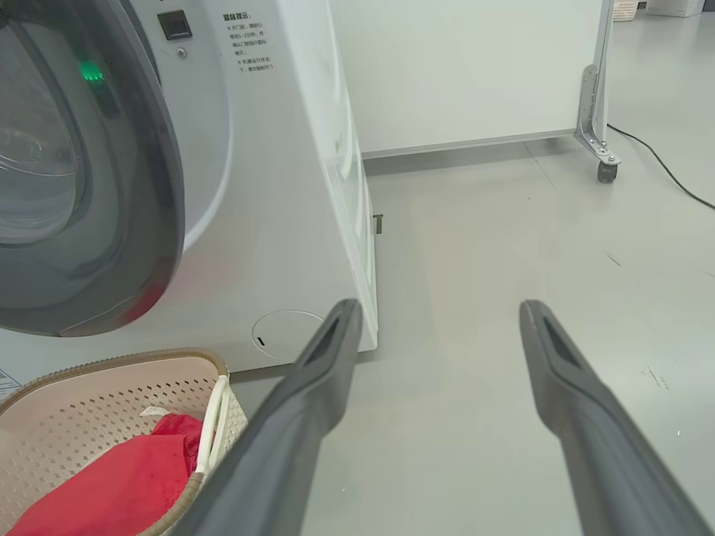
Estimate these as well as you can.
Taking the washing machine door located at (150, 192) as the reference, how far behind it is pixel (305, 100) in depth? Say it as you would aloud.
Fifty-eight millimetres.

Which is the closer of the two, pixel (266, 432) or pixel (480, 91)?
Pixel (266, 432).

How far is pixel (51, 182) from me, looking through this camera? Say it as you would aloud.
Four hundred forty-three millimetres.

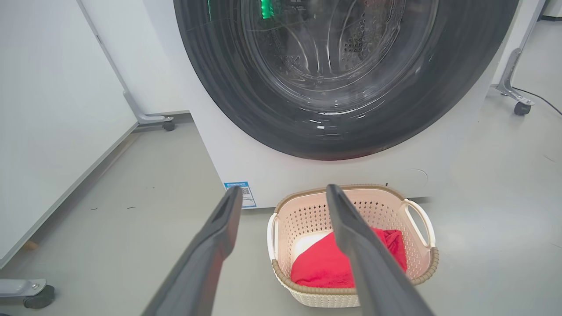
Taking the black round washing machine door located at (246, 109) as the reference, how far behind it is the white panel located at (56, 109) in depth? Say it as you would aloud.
Two hundred seventy-nine millimetres.

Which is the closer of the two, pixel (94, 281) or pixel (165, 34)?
Pixel (165, 34).

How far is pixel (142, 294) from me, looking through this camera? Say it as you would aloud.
Four hundred seventy-two millimetres.

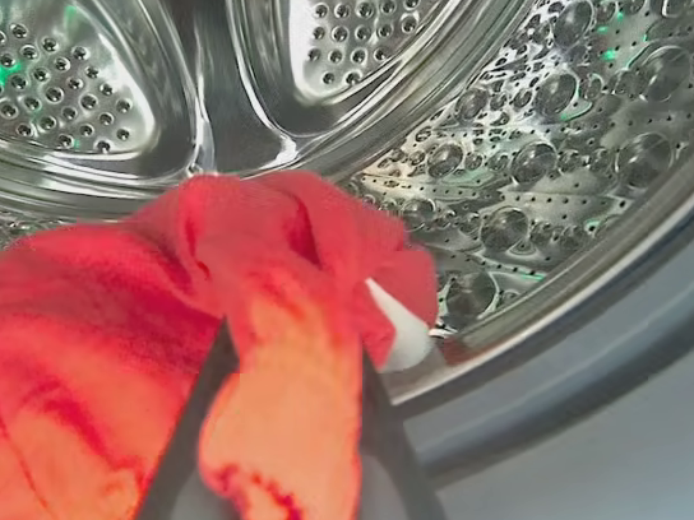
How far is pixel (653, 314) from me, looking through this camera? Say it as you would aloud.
One hundred forty-three millimetres.

